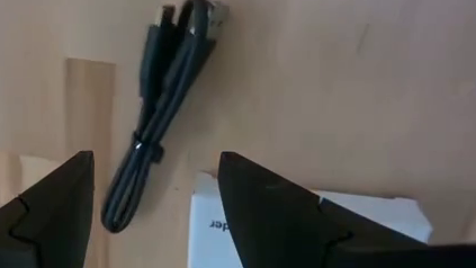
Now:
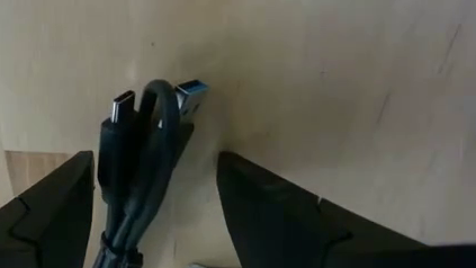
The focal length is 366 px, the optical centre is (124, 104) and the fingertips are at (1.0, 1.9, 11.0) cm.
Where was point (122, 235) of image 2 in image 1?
[150, 130]
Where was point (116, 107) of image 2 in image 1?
[161, 13]
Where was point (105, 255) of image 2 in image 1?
[134, 148]
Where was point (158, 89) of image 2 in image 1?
[194, 1]
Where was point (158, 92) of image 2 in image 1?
[194, 4]
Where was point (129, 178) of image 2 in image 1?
[164, 73]
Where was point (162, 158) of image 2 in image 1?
[192, 59]
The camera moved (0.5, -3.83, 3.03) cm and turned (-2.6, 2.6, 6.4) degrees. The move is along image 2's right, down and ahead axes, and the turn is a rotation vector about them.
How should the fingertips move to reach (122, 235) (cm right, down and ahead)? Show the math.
In image 1: (150, 130)
Lens distortion: small
Without the rotation = (150, 130) rotated by (2.6, -2.6, -6.4) degrees = (135, 111)
Shift in y = 111 - 235 = -124 px
Pixels from centre = 111 - 104 = 7 px
Depth = (focal length * move down - pixels from centre * move ahead) / shift = (366 * (-3.83) - 7 * 3.03) / (-124) = (-1401.78 - 21.21) / (-124) = -1422.99 / (-124) = 11.5 cm
Right of the camera = (x - centre x) * depth / focal length = (122 - 124) * 11.5 / 366 = -0.1 cm
Down from the camera = (y - centre y) * depth / focal length = (235 - 104) * 11.5 / 366 = 4.1 cm
From the fingertips = (right, down, depth) - fingertips = (-0.1, 4.1, 11.5) - (1.0, 1.9, 11.0) = (-1.1, 2.2, 0.5) cm
Between the fingers? no
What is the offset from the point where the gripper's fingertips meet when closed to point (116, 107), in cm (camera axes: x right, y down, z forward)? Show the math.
In image 1: (161, 13)
Lens distortion: small
Without the rotation = (161, 13) rotated by (2.6, -2.6, -6.4) degrees = (133, -7)
Shift in y = -7 - 107 = -114 px
Pixels from centre = -7 - 104 = -111 px
Depth = (focal length * move down - pixels from centre * move ahead) / shift = (366 * (-3.83) - (-111) * 3.03) / (-114) = (-1401.78 - (-336.33)) / (-114) = -1065.45 / (-114) = 9.3 cm
Right of the camera = (x - centre x) * depth / focal length = (116 - 124) * 9.3 / 366 = -0.2 cm
Down from the camera = (y - centre y) * depth / focal length = (107 - 104) * 9.3 / 366 = 0.1 cm
From the fingertips = (right, down, depth) - fingertips = (-0.2, 0.1, 9.3) - (1.0, 1.9, 11.0) = (-1.2, -1.8, -1.7) cm
Between the fingers? no
